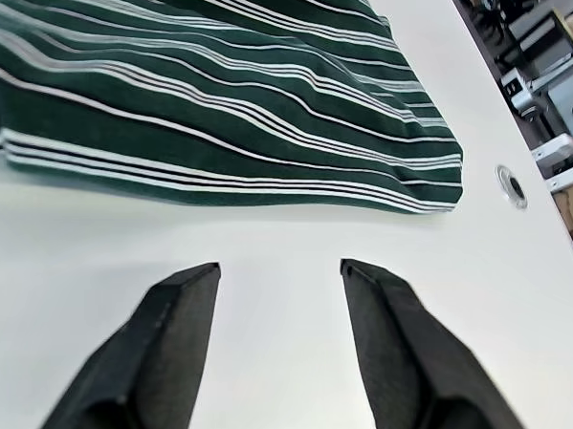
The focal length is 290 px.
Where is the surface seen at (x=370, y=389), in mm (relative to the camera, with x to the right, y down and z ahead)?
(23, 47, 74)

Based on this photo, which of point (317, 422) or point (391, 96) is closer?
point (317, 422)

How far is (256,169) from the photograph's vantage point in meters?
0.176

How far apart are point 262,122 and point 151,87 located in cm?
6.2

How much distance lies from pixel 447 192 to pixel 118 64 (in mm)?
258

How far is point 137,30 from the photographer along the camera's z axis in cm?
17.4

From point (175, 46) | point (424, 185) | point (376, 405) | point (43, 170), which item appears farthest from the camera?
point (424, 185)

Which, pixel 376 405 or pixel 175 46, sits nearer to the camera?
pixel 376 405

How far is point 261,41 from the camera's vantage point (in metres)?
0.220

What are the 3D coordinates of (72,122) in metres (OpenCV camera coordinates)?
(-0.093, -0.040, 0.131)

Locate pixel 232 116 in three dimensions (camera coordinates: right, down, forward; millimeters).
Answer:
(-31, -57, 173)

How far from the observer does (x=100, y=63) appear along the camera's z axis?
5.74 inches

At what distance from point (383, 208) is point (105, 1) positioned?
21.9 cm

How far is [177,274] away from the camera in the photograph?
8.3 centimetres

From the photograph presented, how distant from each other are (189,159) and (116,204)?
0.137ft

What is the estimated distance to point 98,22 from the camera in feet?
0.544

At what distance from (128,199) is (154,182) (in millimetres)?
14

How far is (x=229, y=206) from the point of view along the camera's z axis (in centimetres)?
16.6

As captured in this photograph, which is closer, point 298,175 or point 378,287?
point 378,287

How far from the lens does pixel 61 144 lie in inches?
5.07

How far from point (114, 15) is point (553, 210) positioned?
0.512 metres

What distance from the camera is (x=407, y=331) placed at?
0.195 feet

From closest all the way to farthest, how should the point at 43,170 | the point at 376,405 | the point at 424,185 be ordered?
the point at 376,405, the point at 43,170, the point at 424,185
